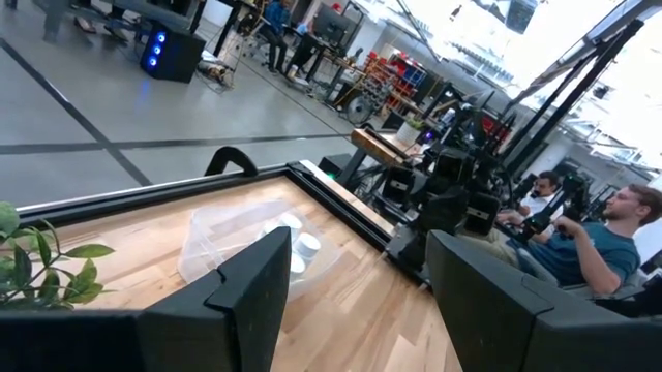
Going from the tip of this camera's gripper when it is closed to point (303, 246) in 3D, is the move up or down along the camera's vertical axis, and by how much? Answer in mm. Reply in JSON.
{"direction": "down", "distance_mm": 67}

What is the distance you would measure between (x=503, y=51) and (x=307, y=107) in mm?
2934

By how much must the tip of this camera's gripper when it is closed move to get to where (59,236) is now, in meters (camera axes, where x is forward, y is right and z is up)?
(0.276, -0.329, -0.036)

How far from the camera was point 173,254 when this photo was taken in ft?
1.491

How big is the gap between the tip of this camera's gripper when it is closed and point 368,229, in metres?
0.714

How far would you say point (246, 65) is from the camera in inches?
211.64

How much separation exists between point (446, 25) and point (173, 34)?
370.7cm

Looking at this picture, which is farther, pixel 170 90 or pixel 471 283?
pixel 170 90

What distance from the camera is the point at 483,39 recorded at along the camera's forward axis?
4.706 metres

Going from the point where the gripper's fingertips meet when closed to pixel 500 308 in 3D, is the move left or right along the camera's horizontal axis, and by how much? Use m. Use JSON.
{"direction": "right", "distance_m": 0.024}

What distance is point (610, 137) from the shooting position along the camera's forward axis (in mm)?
4263

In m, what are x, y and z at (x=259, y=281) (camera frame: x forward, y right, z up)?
(0.074, -0.016, -0.021)

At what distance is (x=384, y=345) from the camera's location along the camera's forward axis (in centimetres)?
52.5

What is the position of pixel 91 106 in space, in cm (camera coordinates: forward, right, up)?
(235.6, -171.7, 58.3)

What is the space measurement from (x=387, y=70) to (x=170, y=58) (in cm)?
284.9

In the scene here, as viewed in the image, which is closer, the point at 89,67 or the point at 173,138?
the point at 173,138

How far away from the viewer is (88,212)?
0.425 metres

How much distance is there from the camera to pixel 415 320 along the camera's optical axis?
2.059 feet

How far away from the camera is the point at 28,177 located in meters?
1.575

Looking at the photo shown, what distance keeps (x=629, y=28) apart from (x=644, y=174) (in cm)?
390.1

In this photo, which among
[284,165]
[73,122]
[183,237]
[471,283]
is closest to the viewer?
[471,283]

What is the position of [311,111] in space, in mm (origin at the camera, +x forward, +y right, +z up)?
(5330, -338, 1237)

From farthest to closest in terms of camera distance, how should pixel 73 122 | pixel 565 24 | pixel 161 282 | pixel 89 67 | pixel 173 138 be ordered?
pixel 565 24 → pixel 89 67 → pixel 173 138 → pixel 73 122 → pixel 161 282

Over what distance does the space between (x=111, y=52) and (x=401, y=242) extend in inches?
152.46

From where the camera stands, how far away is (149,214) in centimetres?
49.2

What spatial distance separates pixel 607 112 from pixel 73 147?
5558 millimetres
